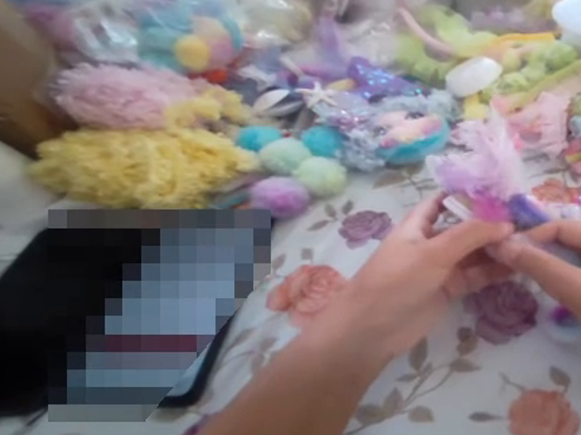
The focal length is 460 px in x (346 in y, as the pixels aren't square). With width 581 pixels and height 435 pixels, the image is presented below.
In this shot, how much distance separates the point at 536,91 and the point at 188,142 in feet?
0.875

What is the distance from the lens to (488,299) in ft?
0.922

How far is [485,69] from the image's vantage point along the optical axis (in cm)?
36.0

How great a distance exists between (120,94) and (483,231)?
0.270 m

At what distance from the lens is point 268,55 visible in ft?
1.466

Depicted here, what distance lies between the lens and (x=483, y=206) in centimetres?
23.5

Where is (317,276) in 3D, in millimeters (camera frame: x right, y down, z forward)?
(19, 52, 328)

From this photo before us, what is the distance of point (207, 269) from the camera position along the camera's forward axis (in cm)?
44.5

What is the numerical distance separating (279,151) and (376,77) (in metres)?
0.135

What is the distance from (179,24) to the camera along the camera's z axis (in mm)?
398

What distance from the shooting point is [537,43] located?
1.134 feet

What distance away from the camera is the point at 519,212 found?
229 millimetres

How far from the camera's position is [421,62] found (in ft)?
1.315

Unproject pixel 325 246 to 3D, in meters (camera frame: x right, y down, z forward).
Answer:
(0.025, 0.027, 0.344)

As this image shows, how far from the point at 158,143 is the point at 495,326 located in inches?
10.69

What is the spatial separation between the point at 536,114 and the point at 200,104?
252 mm

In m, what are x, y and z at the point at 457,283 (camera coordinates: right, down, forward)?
(0.093, 0.053, 0.260)
